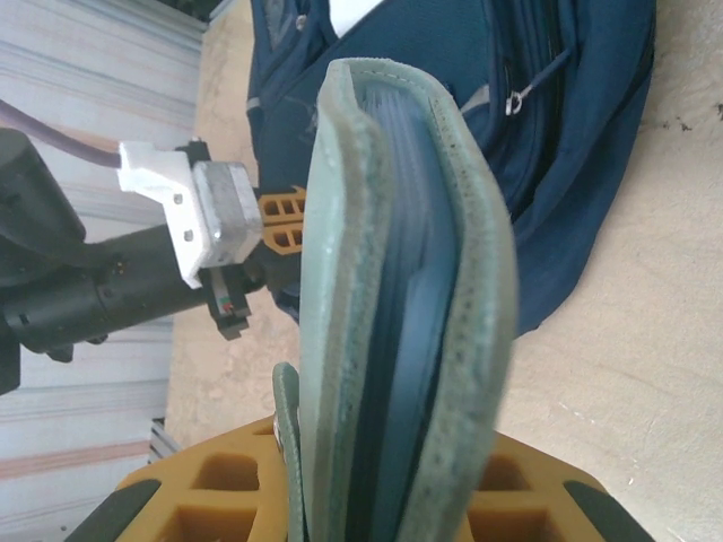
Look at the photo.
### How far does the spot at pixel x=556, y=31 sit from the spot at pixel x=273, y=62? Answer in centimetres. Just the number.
26.2

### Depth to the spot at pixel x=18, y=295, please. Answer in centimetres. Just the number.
23.7

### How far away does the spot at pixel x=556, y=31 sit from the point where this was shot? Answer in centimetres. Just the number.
23.4

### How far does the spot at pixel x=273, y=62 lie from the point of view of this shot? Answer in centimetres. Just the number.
41.0

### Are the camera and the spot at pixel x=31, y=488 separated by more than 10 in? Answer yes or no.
Yes

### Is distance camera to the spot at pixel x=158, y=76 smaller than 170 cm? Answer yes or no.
Yes

